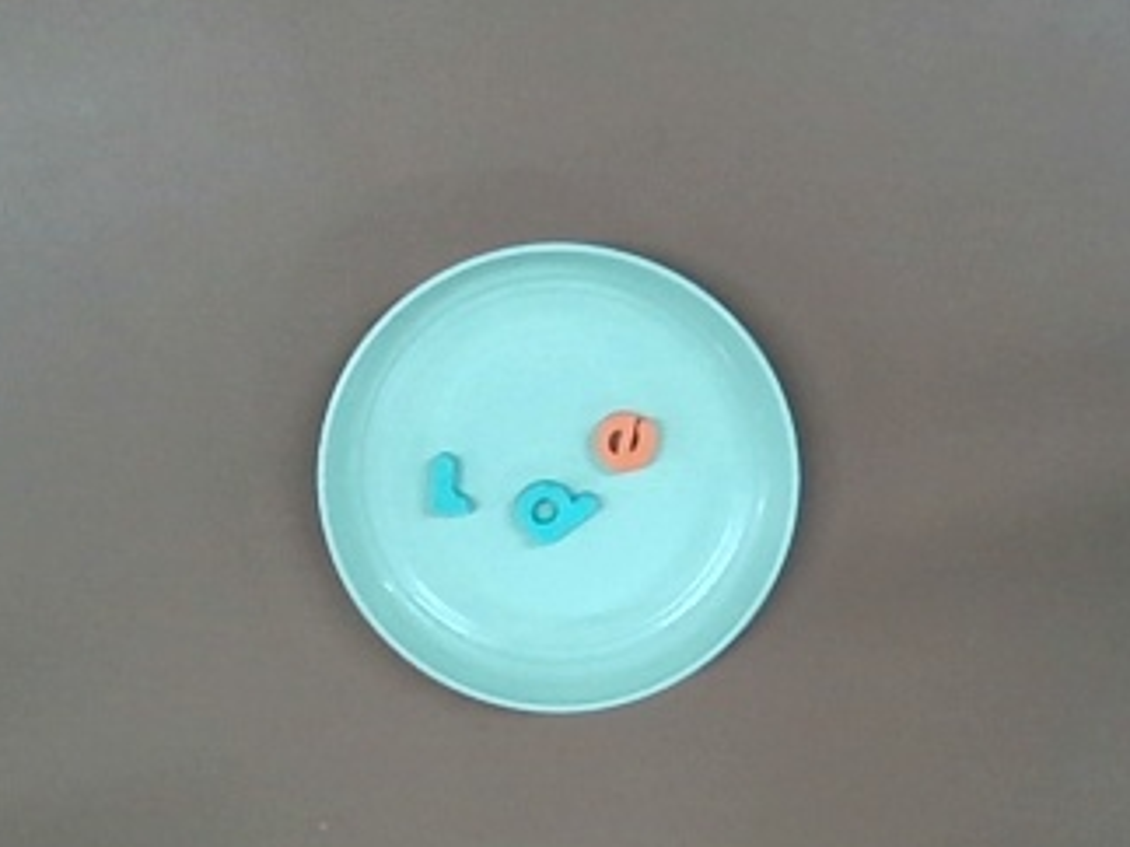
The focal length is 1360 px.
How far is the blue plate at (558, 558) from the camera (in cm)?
56.5
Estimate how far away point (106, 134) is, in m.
0.56
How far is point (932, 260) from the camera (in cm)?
56.9
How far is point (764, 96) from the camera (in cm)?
55.5
